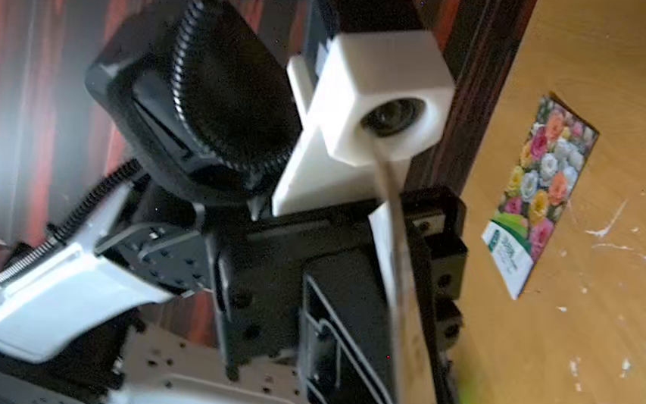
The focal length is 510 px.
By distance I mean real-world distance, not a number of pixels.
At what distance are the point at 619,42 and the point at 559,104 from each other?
0.087 meters

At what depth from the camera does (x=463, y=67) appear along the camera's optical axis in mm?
715

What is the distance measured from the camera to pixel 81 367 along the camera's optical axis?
45.2cm

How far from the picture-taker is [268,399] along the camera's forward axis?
1.640 ft

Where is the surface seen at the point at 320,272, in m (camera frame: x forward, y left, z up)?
(0.182, -0.001, -0.023)

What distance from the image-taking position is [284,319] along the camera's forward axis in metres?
0.199

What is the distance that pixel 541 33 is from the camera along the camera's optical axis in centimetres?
57.3

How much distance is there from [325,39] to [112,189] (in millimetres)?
234

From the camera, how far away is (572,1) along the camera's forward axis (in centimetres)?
51.2

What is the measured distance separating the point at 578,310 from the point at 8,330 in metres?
0.433

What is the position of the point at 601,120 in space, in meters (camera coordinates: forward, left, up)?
(0.415, -0.249, 0.067)

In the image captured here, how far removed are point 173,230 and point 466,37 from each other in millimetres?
555

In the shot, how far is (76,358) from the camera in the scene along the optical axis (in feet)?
1.485

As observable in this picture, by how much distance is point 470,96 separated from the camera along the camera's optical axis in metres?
0.731

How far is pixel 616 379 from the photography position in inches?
13.04

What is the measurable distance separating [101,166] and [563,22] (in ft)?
2.196

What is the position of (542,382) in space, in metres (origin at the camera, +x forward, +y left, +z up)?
(0.416, -0.190, -0.143)

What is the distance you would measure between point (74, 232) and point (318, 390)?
0.213 metres
